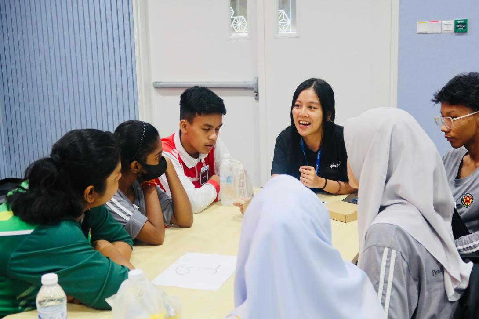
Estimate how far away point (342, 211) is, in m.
2.250
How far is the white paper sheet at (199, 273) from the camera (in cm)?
173.3
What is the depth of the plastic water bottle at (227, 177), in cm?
246.3
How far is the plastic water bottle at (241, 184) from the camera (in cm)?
243.9
